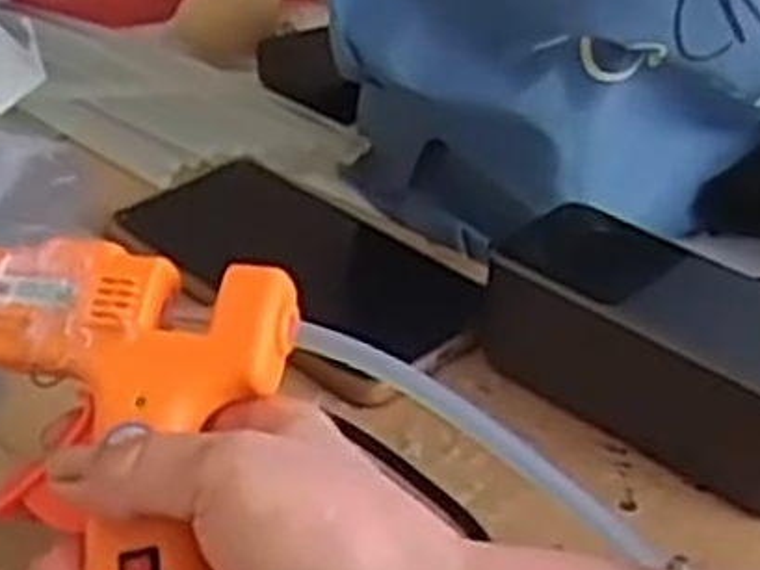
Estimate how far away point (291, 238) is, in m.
0.525
